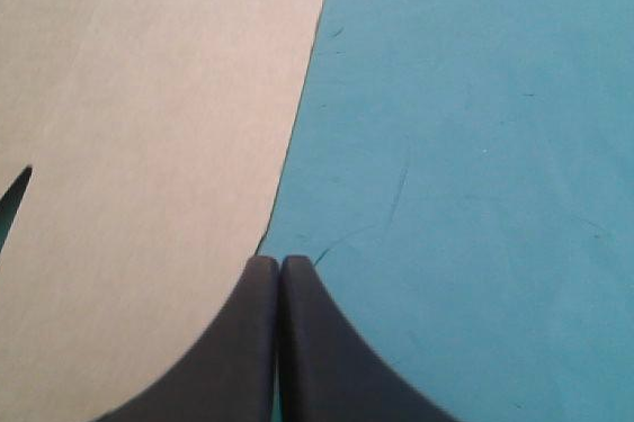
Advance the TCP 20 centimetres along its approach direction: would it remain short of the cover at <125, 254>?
no
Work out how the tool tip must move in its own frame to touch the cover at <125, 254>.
The gripper should go 0.059 metres left, 0.041 metres down and 0.085 metres forward.
